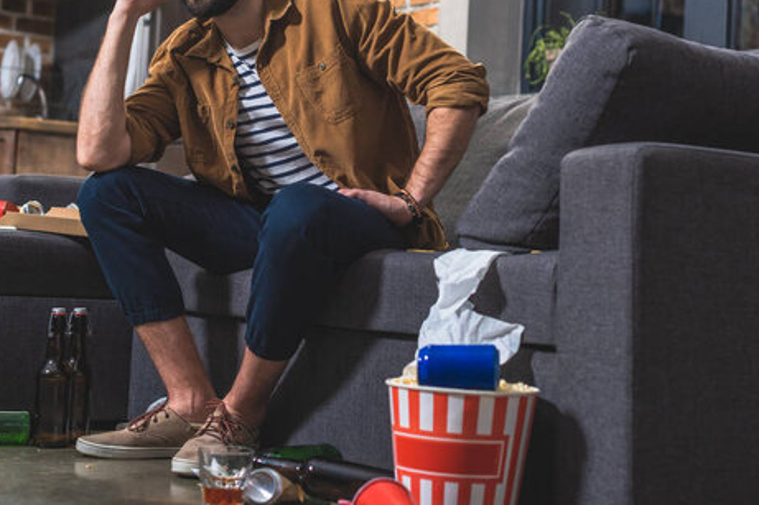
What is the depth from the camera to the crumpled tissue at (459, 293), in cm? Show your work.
Opposite edges: (500, 251), (500, 364)
Real size parallel to the image plane ≈ 16.8 cm
Size in the image = 364 − 251 = 113 px
Focal length ≈ 1240 px
Depth = focal length × real size / size in the image = 1240 × 16.8 / 113 = 184.4 cm
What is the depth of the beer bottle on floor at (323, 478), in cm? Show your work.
Opposite edges: (253, 461), (392, 478)
Real size parallel to the image plane ≈ 21.4 cm
Size in the image = √((392 − 253)² + (478 − 461)²) = 140 px
Depth = focal length × real size / size in the image = 1240 × 21.4 / 140 = 189.5 cm
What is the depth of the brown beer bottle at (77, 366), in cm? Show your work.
Opposite edges: (76, 307), (80, 436)
Real size parallel to the image plane ≈ 25.4 cm
Size in the image = √((80 − 76)² + (436 − 307)²) = 129 px
Depth = focal length × real size / size in the image = 1240 × 25.4 / 129 = 244.2 cm
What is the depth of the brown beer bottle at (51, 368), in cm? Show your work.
Opposite edges: (52, 308), (52, 448)
Real size parallel to the image plane ≈ 27.1 cm
Size in the image = 448 − 308 = 140 px
Depth = focal length × real size / size in the image = 1240 × 27.1 / 140 = 240.0 cm
